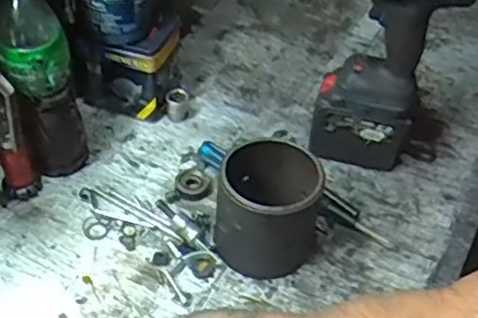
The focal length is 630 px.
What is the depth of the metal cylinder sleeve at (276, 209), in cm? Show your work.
Endpoints: (269, 139), (269, 279)
Real size ≈ 15.9 cm
Apparent size = 279 − 139 = 140 px
Distance from the camera = focal length × real size ÷ apparent size = 630 × 15.9 ÷ 140 = 71.5 cm
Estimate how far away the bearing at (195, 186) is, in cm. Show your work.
Endpoints: (174, 184), (212, 184)
Real size ≈ 5.0 cm
Apparent size = 212 − 174 = 38 px
Distance from the camera = focal length × real size ÷ apparent size = 630 × 5.0 ÷ 38 = 82.9 cm
